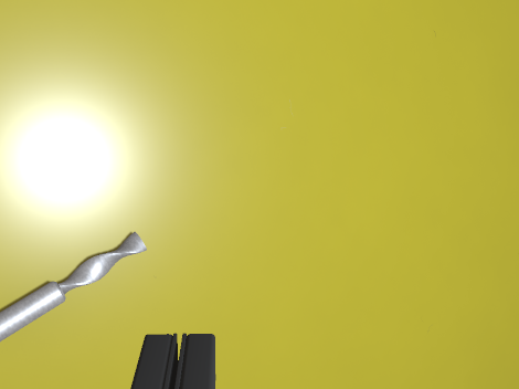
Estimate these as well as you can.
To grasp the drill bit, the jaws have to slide left.
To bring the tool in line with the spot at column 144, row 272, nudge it left.
